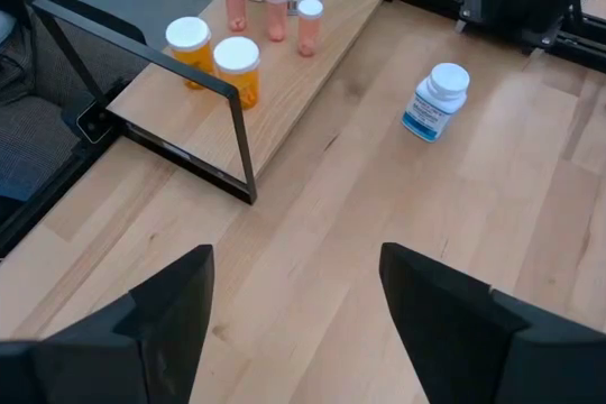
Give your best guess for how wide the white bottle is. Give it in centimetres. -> 4.8
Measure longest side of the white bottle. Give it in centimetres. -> 8.6
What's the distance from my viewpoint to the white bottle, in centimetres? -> 39.4
